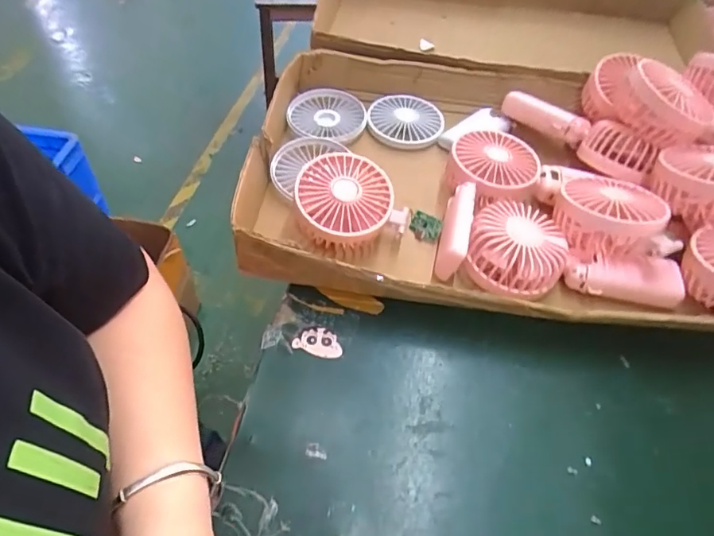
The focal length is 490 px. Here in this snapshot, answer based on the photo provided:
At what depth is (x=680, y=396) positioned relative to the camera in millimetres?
381

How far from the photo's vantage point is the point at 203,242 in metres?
1.367

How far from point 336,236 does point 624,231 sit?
235mm

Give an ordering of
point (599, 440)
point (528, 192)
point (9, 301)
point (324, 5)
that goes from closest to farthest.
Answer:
point (9, 301) < point (599, 440) < point (528, 192) < point (324, 5)

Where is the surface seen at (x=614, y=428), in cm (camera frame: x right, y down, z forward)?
(19.0, 11.8, 36.3)

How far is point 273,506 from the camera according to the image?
1.055 feet

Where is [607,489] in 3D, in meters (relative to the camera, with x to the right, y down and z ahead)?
(0.171, 0.151, 0.336)

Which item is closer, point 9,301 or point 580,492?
point 9,301

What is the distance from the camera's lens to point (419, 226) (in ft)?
1.534

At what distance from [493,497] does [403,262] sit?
0.216m

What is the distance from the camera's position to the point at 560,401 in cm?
37.5

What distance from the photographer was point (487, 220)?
16.46 inches

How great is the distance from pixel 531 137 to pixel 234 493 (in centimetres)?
47.4

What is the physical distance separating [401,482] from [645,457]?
0.176 meters

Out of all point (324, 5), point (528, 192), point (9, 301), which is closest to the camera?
point (9, 301)

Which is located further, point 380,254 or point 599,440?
point 380,254

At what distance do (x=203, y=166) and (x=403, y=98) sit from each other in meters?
1.107

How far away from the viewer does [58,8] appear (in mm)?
2282

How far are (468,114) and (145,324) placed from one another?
434mm

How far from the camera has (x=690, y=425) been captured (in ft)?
1.207

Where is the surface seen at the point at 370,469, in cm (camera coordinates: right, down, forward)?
(1.0, 13.9, 33.8)

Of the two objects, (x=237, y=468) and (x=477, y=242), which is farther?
(x=477, y=242)

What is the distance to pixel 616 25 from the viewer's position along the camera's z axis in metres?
0.761
